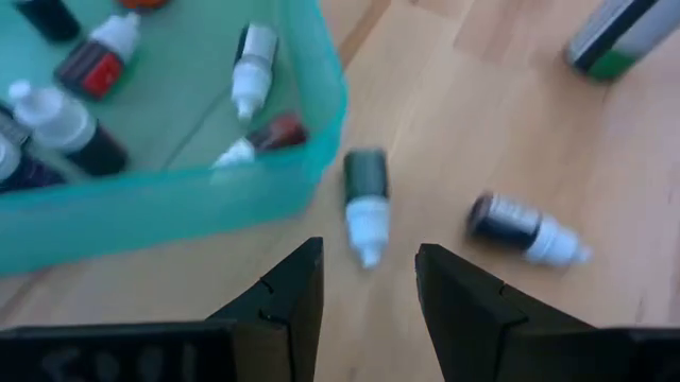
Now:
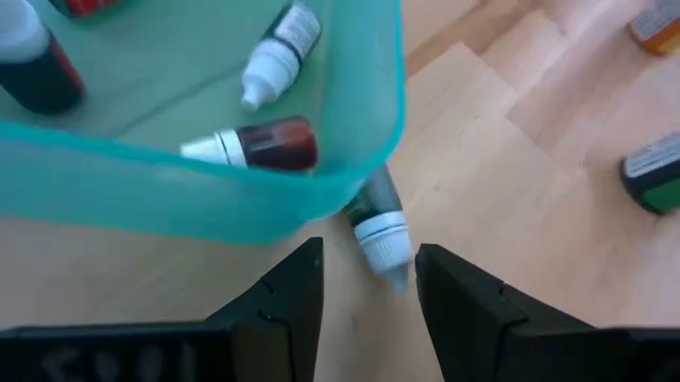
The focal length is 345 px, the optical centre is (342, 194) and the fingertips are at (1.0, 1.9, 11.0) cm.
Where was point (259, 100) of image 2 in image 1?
[251, 110]
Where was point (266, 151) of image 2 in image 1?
[271, 145]
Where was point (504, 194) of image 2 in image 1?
[468, 113]
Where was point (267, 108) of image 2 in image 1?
[259, 114]
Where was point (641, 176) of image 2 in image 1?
[583, 54]
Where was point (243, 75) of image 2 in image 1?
[232, 96]
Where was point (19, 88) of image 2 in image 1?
[88, 163]
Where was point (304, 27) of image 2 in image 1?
[263, 38]
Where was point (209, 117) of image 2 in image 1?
[220, 137]
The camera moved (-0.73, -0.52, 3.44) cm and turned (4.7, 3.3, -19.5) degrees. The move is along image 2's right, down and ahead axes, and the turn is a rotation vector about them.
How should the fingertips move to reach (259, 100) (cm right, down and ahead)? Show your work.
Same point in image 1: (251, 110)
Lens distortion: small
With the camera's turn undone = (251, 110) rotated by (-4.7, -3.3, 19.5) degrees = (260, 109)
Shift in y = 109 - 100 = 9 px, too small to triangulate
Depth ~ 12.1 cm
Right of the camera = (x - centre x) * depth / focal length = (259 - 342) * 12.1 / 345 = -2.9 cm
Down from the camera = (y - centre y) * depth / focal length = (100 - 194) * 12.1 / 345 = -3.3 cm
From the fingertips = (right, down, depth) - fingertips = (-2.9, -3.3, 12.1) - (1.0, 1.9, 11.0) = (-3.9, -5.2, 1.1) cm
If I closed now, would that point be between the fingertips? no
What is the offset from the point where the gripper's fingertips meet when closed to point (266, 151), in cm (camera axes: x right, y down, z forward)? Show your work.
Same point in image 1: (271, 145)
Lens distortion: small
With the camera's turn undone = (271, 145) rotated by (-4.7, -3.3, 19.5) degrees = (267, 148)
Shift in y = 148 - 151 = -3 px, too small to triangulate
Depth ~ 10.7 cm
Right of the camera = (x - centre x) * depth / focal length = (266 - 342) * 10.7 / 345 = -2.4 cm
Down from the camera = (y - centre y) * depth / focal length = (151 - 194) * 10.7 / 345 = -1.3 cm
From the fingertips = (right, down, depth) - fingertips = (-2.4, -1.3, 10.7) - (1.0, 1.9, 11.0) = (-3.4, -3.2, -0.3) cm
If I closed now, would that point be between the fingertips? no
